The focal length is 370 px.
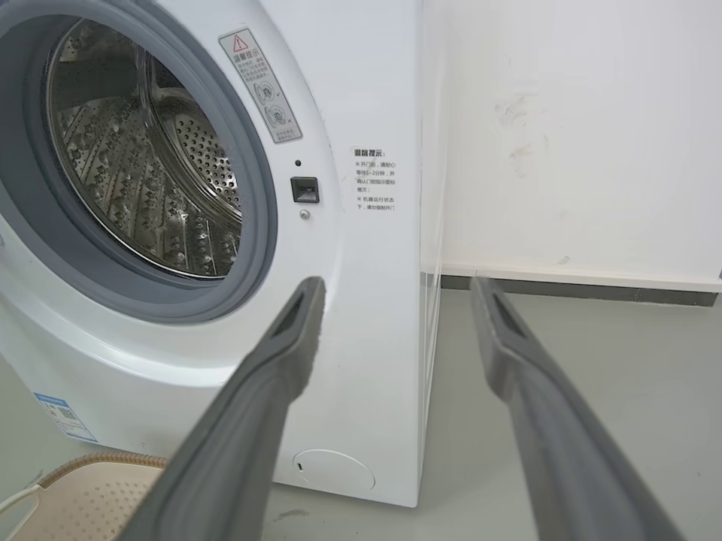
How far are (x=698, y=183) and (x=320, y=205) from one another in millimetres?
838

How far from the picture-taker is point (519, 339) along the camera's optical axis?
84 mm

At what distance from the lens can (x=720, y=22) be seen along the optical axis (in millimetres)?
560

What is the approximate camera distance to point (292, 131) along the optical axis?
293 mm

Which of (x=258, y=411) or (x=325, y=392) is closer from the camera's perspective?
(x=258, y=411)

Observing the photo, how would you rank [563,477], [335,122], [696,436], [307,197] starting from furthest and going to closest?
[696,436] → [307,197] → [335,122] → [563,477]

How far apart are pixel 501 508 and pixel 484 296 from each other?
571mm

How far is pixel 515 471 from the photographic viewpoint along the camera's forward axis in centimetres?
56.4

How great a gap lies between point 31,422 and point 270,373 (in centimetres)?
94.4

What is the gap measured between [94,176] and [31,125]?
19.6 centimetres

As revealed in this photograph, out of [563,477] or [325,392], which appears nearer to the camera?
[563,477]

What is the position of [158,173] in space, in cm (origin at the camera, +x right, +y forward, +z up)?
(-38.2, 72.6, 18.3)

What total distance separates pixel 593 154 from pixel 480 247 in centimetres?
32.4

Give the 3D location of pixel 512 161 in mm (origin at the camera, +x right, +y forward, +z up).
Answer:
(335, 794, 243)

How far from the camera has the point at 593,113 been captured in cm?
69.8

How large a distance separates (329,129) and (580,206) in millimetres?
744

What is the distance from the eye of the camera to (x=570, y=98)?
0.697m

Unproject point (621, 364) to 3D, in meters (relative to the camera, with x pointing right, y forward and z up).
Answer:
(0.542, 0.724, -0.197)

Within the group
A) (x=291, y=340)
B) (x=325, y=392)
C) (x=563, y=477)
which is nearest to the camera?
(x=563, y=477)

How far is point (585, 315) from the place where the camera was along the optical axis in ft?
2.823

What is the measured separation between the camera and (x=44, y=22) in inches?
13.21

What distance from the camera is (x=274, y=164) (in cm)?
31.2

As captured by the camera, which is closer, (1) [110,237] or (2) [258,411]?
(2) [258,411]
